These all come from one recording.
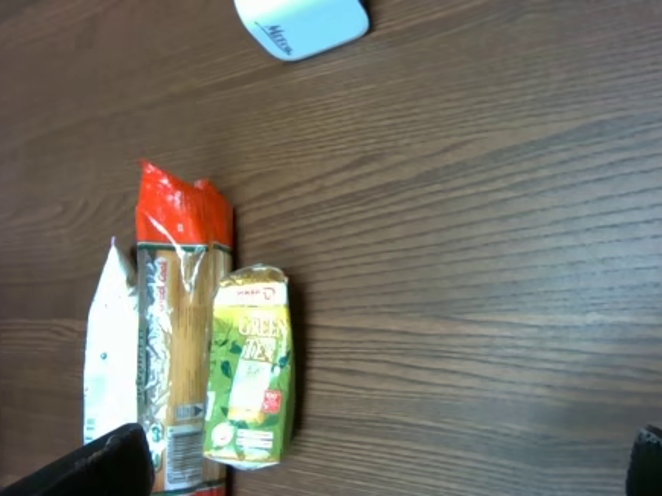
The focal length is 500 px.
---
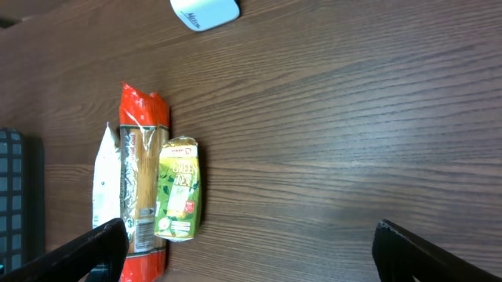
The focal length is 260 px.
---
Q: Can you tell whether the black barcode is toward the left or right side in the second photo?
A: left
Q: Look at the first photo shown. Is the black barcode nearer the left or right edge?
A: left
